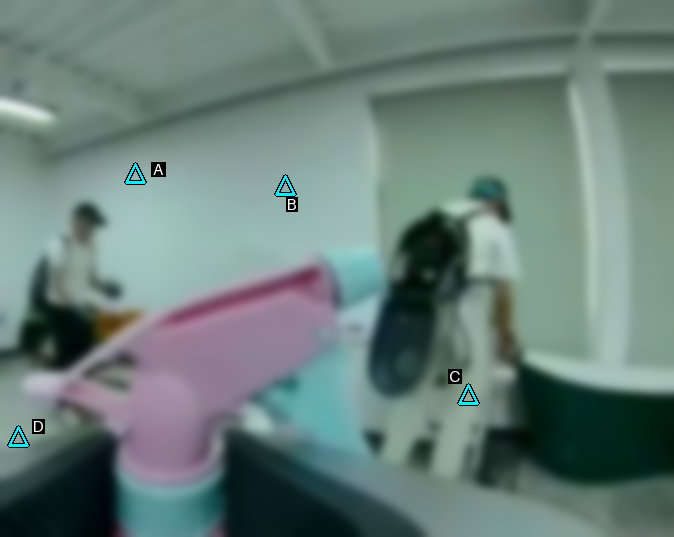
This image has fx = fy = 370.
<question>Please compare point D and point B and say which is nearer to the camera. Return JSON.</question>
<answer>{"result": "point D"}</answer>
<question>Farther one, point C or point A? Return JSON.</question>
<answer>{"result": "point A"}</answer>
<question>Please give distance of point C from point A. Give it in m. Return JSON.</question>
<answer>{"result_m": 3.47}</answer>
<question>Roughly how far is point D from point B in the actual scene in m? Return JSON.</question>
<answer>{"result_m": 2.87}</answer>
